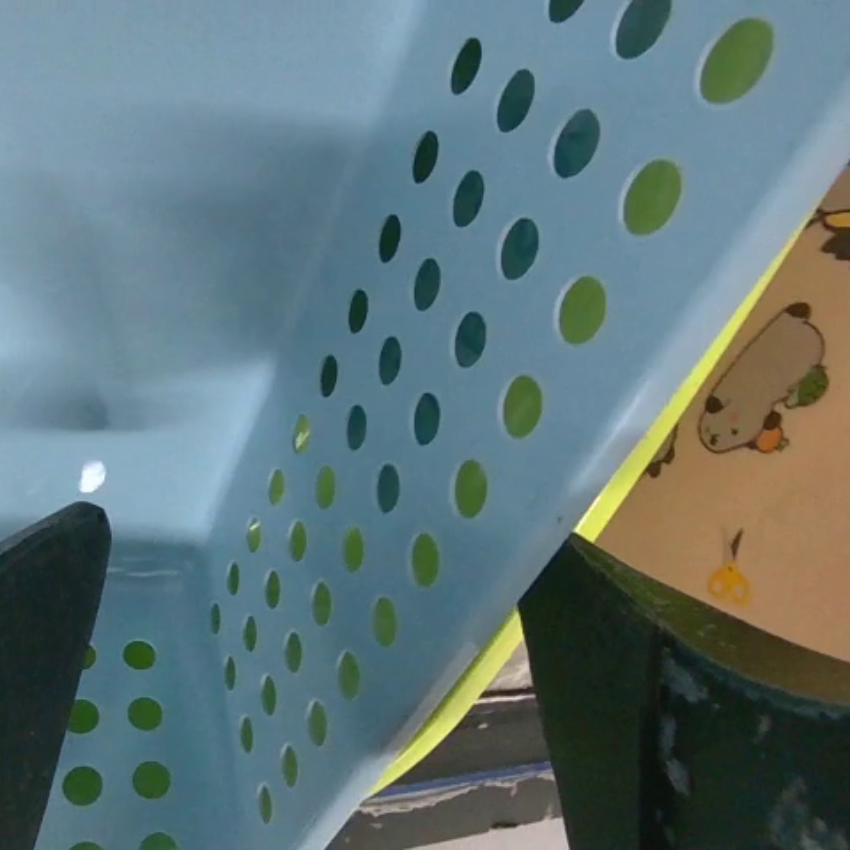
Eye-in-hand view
Q1. What's the depth of the blue basket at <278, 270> in this frame, in m? No need to be exact. Digits only.
A1. 0.16

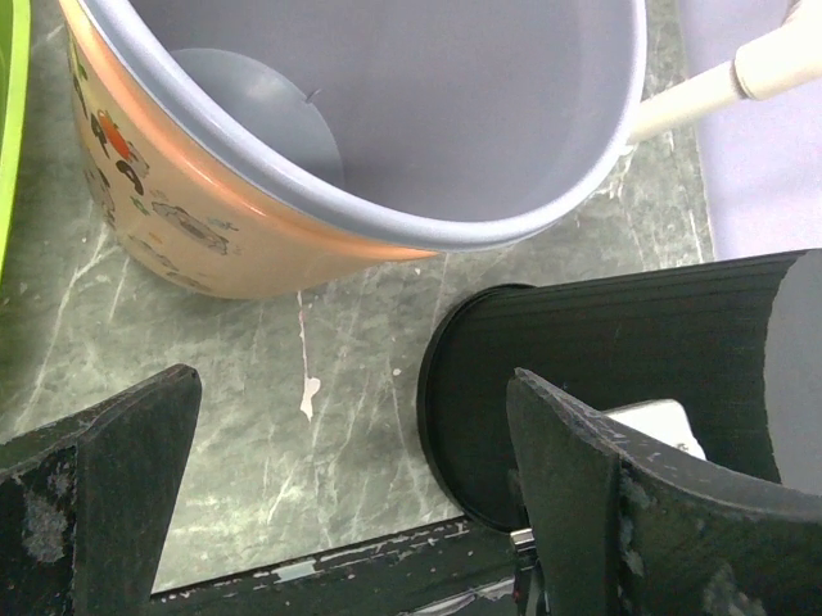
Q2. What's the depth of the bucket at <324, 137> in this frame, in m? No need to be exact. Digits only.
A2. 0.48

